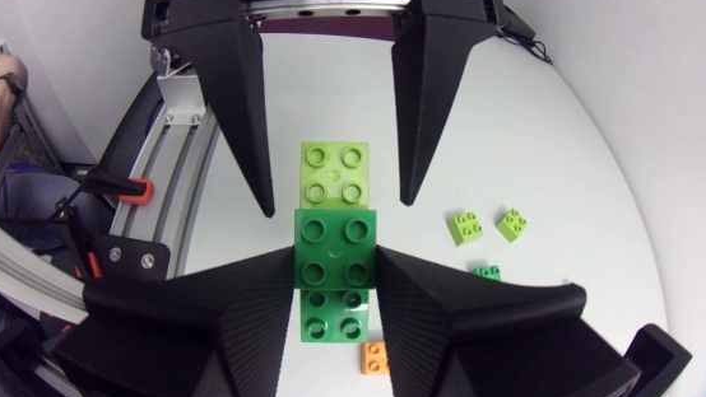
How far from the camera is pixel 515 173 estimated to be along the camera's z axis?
0.402m

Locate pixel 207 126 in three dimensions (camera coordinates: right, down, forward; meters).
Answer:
(-0.174, -0.084, 0.308)

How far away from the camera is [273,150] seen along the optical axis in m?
0.351

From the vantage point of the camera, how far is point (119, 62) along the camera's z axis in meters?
0.980

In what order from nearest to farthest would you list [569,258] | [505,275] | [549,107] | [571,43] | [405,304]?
[405,304], [505,275], [569,258], [549,107], [571,43]

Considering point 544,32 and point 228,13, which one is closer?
point 228,13

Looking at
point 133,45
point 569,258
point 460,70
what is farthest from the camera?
point 133,45

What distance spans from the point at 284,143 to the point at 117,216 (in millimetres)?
225

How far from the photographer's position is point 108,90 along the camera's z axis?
964mm

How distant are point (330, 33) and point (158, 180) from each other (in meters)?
0.458

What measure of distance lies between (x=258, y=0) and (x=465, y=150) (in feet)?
1.244

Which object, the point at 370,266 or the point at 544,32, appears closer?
the point at 370,266

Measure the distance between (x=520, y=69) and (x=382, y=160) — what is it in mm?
561

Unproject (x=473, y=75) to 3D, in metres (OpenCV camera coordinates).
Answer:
(0.258, -0.255, 0.537)

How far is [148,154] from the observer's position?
10.66 inches

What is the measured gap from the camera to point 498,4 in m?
0.099

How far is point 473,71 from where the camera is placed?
547mm

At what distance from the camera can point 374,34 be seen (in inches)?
21.98

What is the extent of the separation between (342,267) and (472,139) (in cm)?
38.7

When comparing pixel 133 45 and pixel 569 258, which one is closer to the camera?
pixel 569 258

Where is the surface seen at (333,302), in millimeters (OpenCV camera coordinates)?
(-8, 44, 118)

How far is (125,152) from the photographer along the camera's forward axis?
3.539ft

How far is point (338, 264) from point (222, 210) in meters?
0.233
